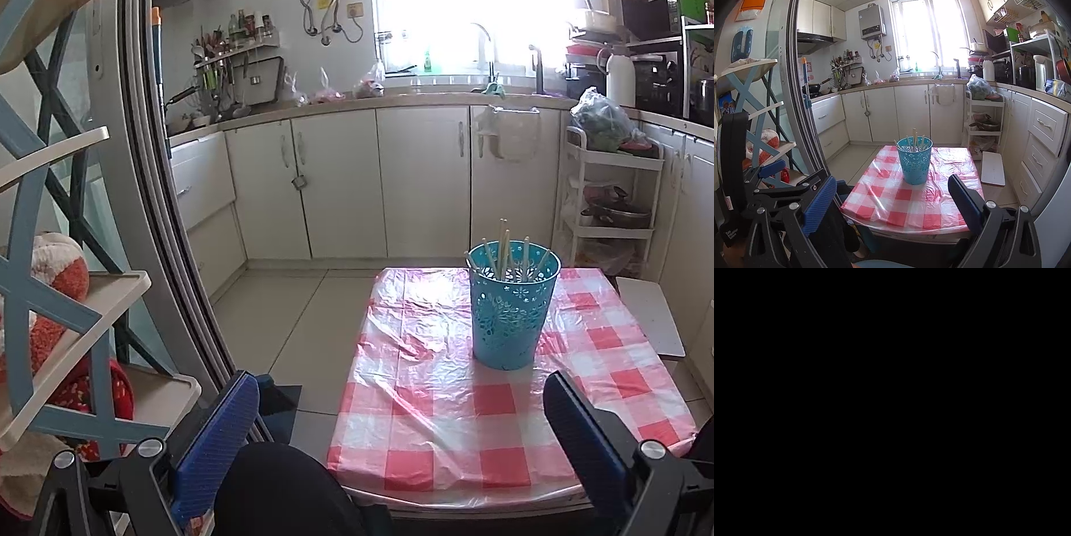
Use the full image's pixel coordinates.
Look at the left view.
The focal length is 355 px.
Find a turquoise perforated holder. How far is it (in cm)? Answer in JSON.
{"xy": [511, 312], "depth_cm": 43.8}
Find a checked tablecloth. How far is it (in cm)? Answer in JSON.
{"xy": [430, 418], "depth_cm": 42.8}
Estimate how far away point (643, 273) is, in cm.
119.9
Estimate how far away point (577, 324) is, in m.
0.569
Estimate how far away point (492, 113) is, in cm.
116.9
